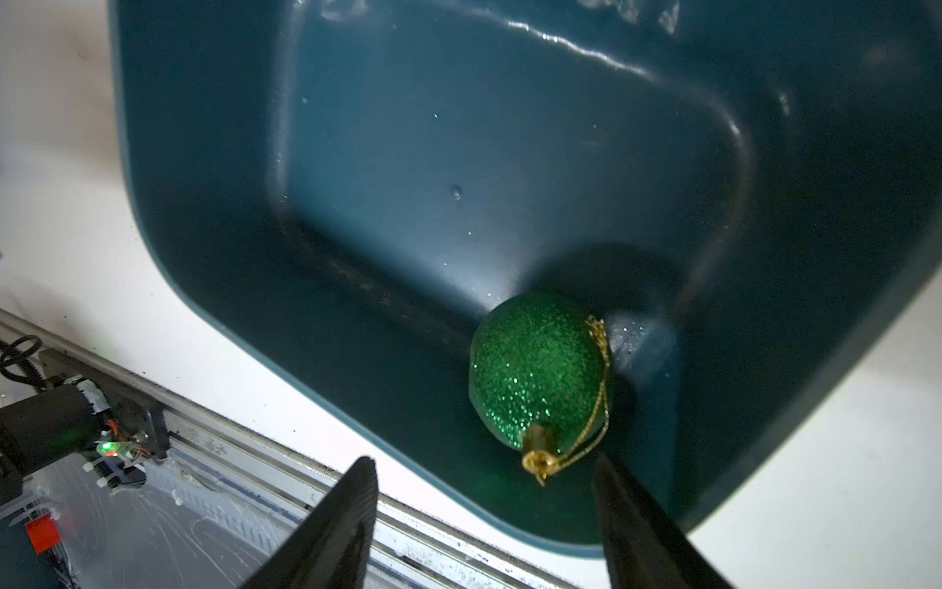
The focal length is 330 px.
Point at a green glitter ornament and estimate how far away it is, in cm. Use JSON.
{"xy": [541, 366], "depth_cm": 12.0}
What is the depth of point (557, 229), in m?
0.15
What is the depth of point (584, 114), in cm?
13.3
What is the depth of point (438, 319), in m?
0.18
